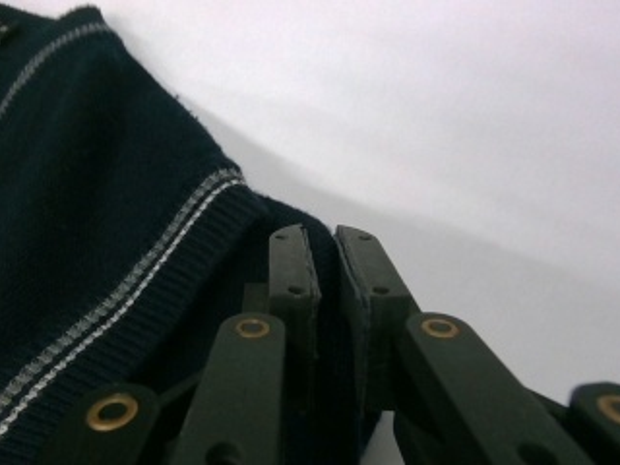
(1) How far apart, point to point, are the sweater near x=18, y=241 and the spot at x=353, y=109?
Solution: 11.3 cm
(2) What is the depth value of the spot at x=597, y=285?
Solution: 12.1 cm
(3) Tell me: the spot at x=338, y=51 or the sweater near x=18, y=241, which is nearer the camera?
Solution: The sweater near x=18, y=241
(4) What is the distance between the camera and the spot at x=231, y=287?
Solution: 10.5 cm
(5) The spot at x=198, y=47 or the spot at x=527, y=248, farther from camera?
Solution: The spot at x=198, y=47
(6) depth from camera for the spot at x=512, y=181
Solution: 13.4 cm
(7) How much is the distance from the spot at x=527, y=248 to the spot at x=338, y=51?
Solution: 9.7 cm
(8) How far off is the spot at x=353, y=109 from whoever took this picture?
Solution: 15.1 cm
